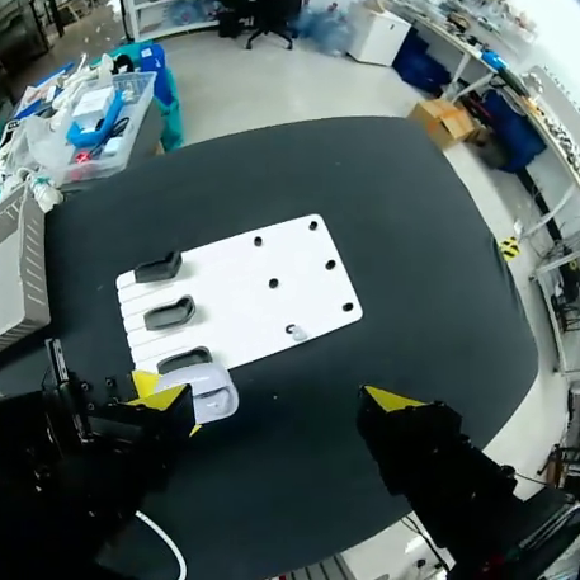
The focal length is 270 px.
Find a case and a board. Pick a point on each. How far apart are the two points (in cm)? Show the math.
Case: at (210, 391), depth ≈ 15.5 cm
Board: at (246, 277), depth ≈ 33.8 cm
Difference in the image plane ≈ 7.9 cm
Depth difference = 33.8 - 15.5 = 18.3 cm
Distance = √(difference in the image plane² + depth difference²) = √(7.9² + 18.3²) = 19.9 cm
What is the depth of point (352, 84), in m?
1.670
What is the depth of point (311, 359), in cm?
32.7
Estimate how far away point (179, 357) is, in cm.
28.3
